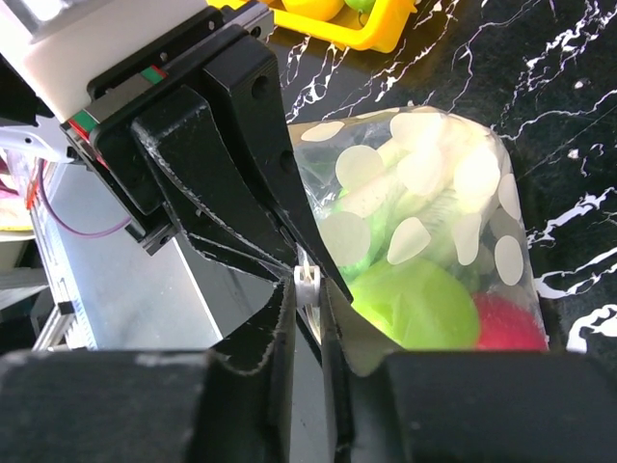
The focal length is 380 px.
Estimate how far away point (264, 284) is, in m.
0.451
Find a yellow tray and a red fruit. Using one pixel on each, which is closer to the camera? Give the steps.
Yellow tray: at (380, 34), depth ≈ 29.9 cm
Red fruit: at (508, 328), depth ≈ 20.5 cm
Compare the depths: 20.5 < 29.9
Closer to the camera: red fruit
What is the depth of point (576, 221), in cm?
26.9
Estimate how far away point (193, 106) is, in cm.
10.7
